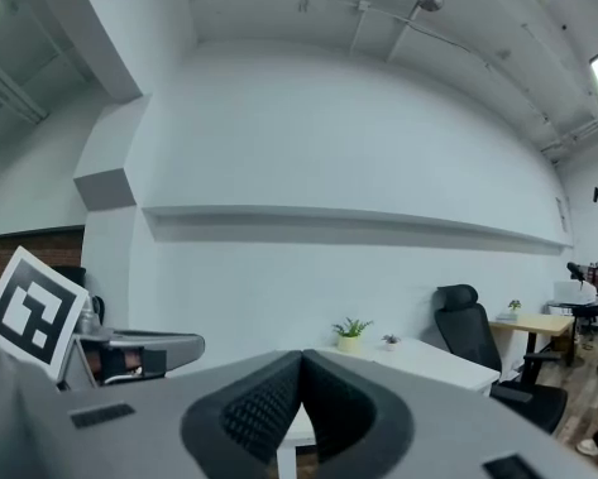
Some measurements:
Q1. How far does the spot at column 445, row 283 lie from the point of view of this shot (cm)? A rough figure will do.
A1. around 111 cm

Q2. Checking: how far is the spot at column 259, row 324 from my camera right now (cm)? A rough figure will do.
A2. around 93 cm

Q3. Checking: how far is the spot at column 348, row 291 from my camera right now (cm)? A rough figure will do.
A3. around 102 cm

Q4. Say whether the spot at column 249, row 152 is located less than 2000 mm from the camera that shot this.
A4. yes

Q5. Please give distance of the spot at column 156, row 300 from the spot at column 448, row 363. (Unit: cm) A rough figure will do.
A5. around 148 cm

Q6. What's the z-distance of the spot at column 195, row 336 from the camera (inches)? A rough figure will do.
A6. around 7 in

